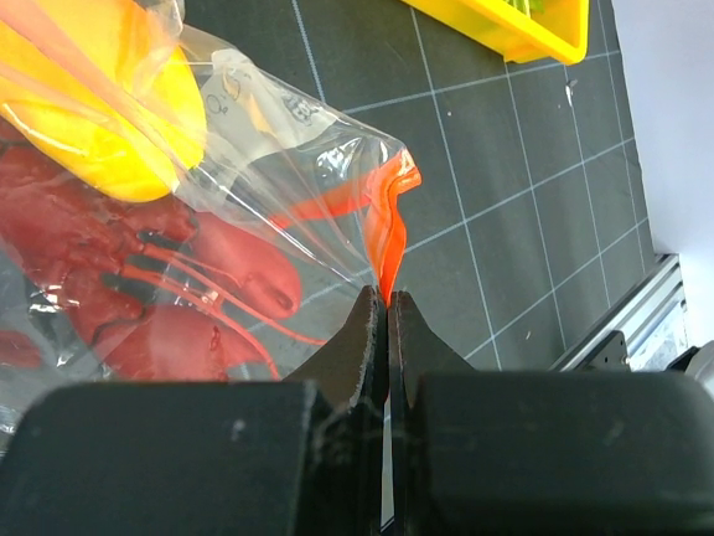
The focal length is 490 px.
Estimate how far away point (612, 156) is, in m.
0.586
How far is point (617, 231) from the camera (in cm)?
59.2
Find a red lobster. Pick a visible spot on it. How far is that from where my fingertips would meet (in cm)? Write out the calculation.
Where the fingertips would meet: at (386, 300), depth: about 14.9 cm
Red lobster: at (67, 235), depth: about 21.5 cm
Ahead = object depth - fingertip depth = 21.5 - 14.9 = 6.6 cm
Right of the fingertips: about -14.4 cm
Down from the fingertips: about -2.1 cm
Distance = sqrt(ahead^2 + right^2 + down^2) = sqrt(6.6^2 + (-14.4)^2 + (-2.1)^2) = 16.0 cm
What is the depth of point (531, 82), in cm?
47.6
